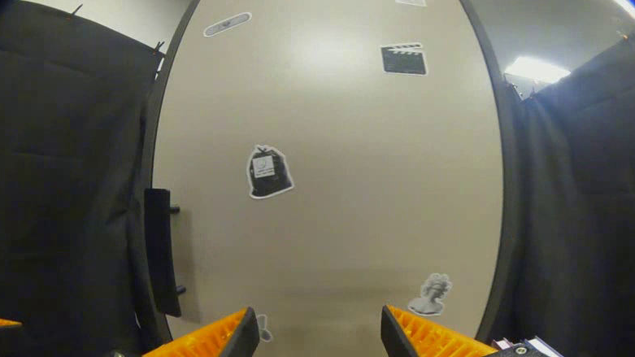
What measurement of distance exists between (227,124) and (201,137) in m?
0.034

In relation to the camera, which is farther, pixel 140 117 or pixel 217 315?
pixel 140 117

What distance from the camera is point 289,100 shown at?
246 millimetres

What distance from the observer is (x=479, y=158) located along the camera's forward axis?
8.34 inches

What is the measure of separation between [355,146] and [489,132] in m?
0.136

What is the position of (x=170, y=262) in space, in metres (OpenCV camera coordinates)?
(-0.146, 0.092, 0.216)

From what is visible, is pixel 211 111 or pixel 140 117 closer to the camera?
pixel 211 111

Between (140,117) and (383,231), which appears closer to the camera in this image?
(383,231)

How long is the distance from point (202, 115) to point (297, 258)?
0.198m

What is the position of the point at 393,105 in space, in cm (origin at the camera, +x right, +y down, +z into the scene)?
(7.1, -7.9, 23.0)

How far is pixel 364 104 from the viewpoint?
0.769 ft

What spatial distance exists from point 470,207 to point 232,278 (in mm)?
247

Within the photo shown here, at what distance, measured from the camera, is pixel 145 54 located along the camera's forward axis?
1.081 m

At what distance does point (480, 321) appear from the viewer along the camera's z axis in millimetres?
198

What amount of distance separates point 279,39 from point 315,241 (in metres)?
0.249

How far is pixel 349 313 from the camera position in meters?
0.221

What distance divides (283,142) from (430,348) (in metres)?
0.217

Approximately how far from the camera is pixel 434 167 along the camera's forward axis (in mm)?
219

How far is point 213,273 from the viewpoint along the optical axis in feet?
0.797

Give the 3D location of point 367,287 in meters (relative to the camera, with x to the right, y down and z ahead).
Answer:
(0.047, 0.115, 0.221)

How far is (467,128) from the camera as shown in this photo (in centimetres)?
21.6
